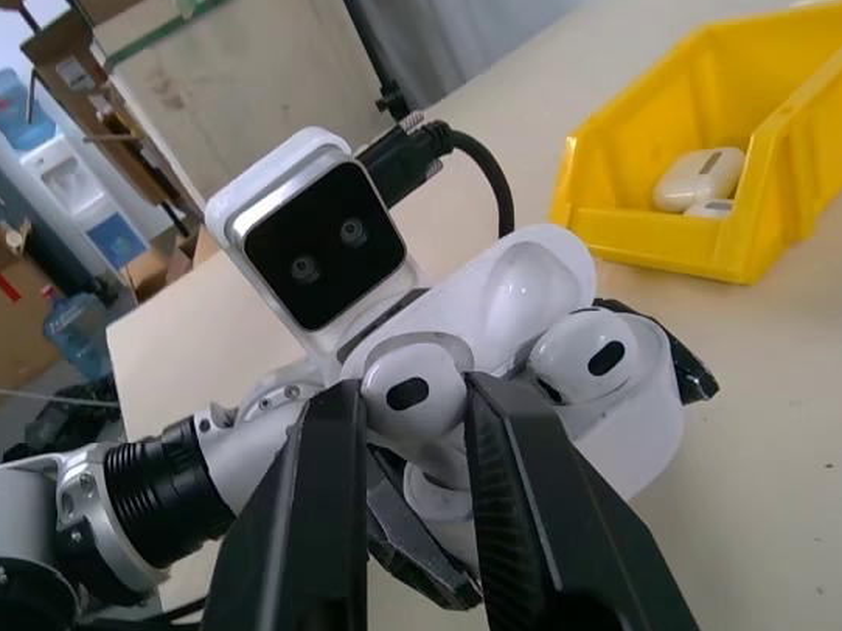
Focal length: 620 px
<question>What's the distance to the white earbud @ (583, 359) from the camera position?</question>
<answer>12.7 cm</answer>
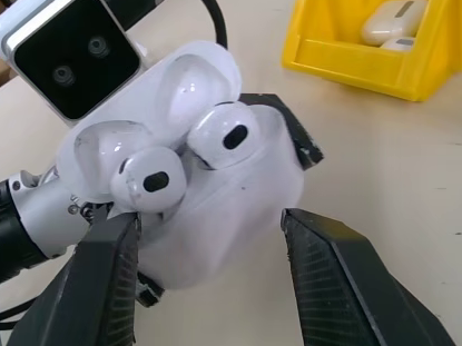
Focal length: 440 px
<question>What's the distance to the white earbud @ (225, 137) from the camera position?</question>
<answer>12.2 cm</answer>
